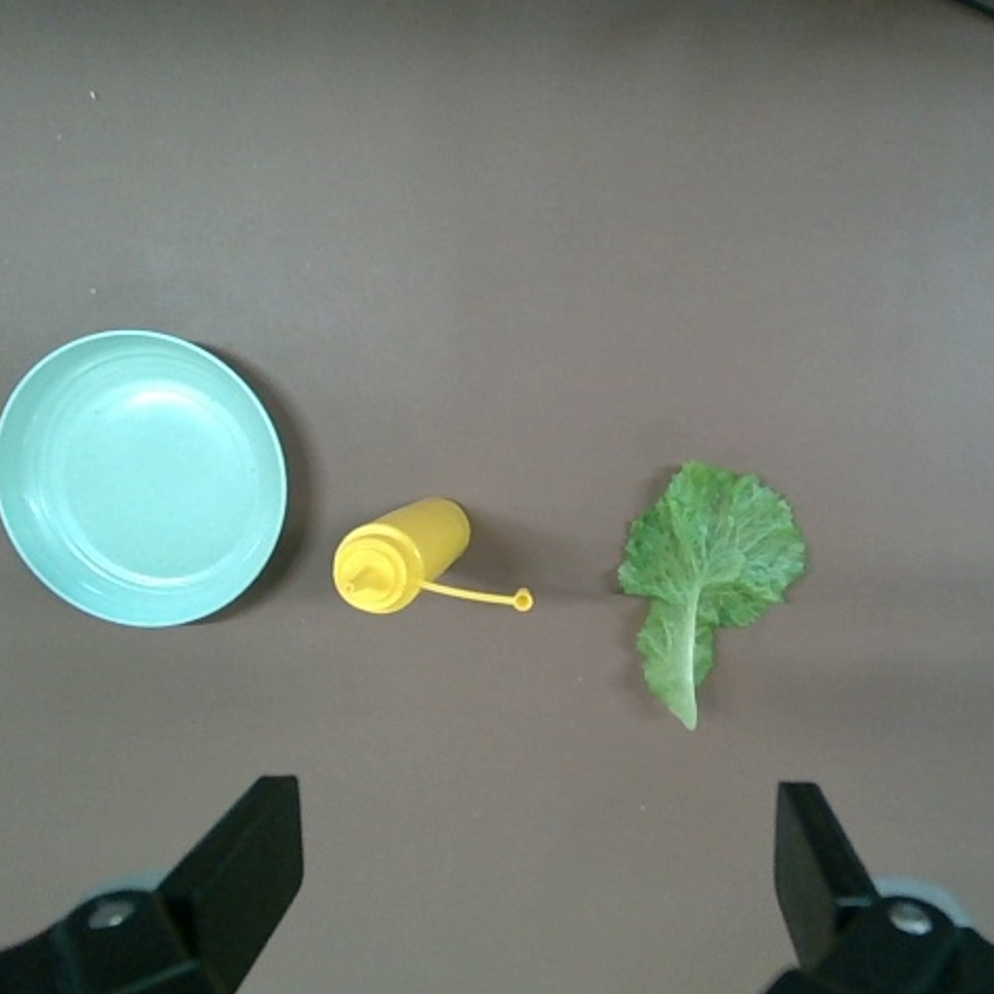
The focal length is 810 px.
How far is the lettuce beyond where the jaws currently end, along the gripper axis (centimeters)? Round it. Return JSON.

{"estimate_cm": 37}

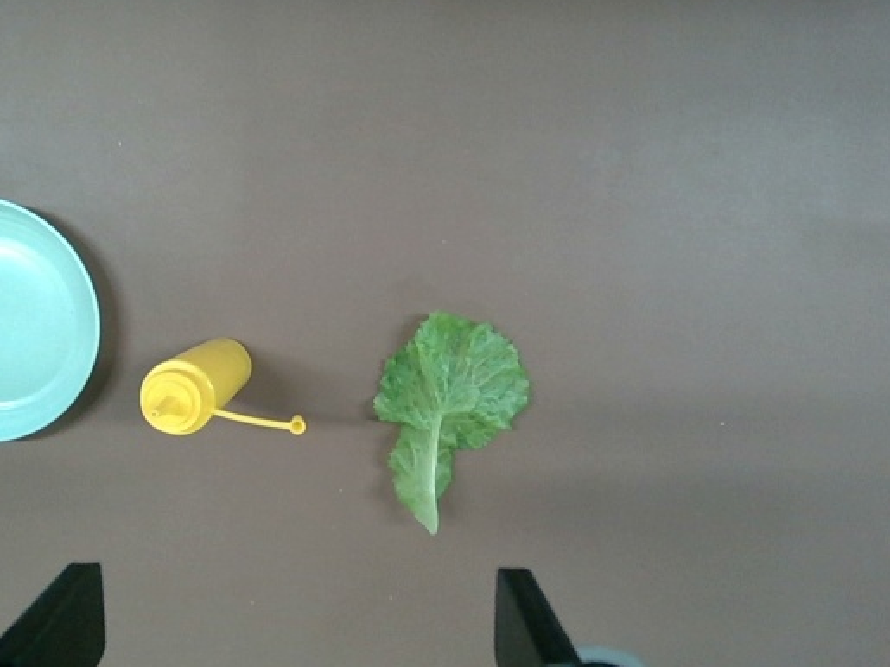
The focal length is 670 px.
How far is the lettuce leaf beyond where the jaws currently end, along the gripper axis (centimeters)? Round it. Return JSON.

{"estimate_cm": 37}

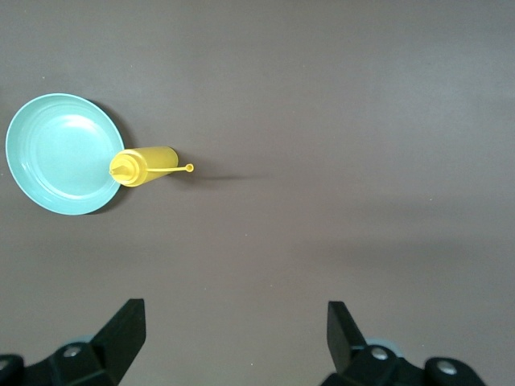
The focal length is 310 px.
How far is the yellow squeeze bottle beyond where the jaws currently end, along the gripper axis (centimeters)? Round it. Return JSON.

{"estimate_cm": 24}

